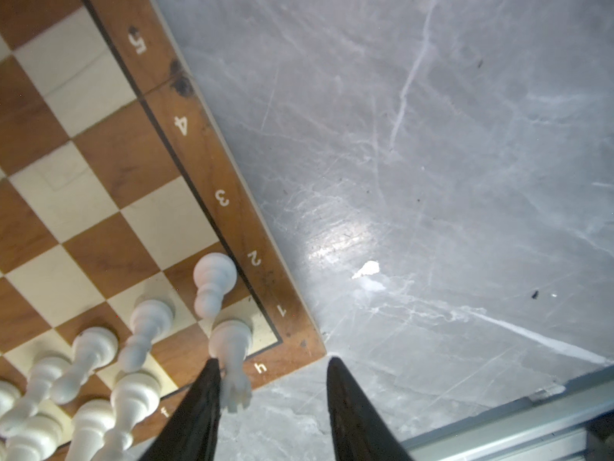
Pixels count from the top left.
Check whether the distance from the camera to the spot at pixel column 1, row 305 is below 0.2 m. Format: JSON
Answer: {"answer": true}
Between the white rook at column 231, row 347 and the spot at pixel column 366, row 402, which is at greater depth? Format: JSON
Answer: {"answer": "white rook at column 231, row 347"}
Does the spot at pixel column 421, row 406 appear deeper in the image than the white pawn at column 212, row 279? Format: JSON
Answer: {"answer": true}
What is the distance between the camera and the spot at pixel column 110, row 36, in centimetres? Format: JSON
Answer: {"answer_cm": 6.8}
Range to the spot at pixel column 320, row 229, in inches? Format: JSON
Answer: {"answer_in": 4.6}
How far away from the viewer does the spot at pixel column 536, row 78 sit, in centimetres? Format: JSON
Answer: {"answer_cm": 11.4}
